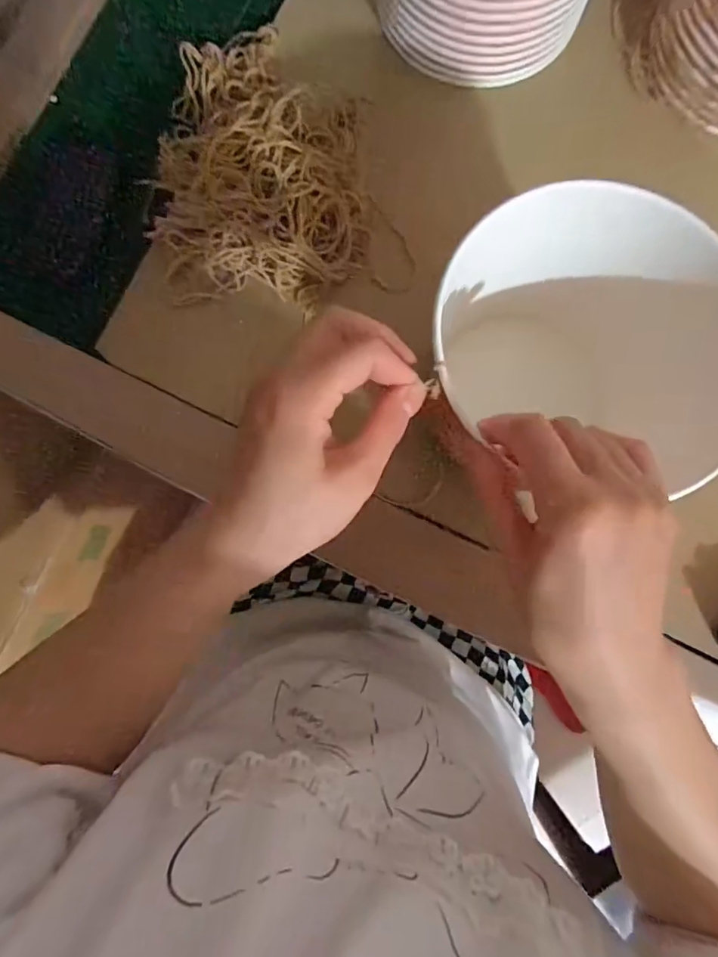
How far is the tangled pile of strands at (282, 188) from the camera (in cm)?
37.6
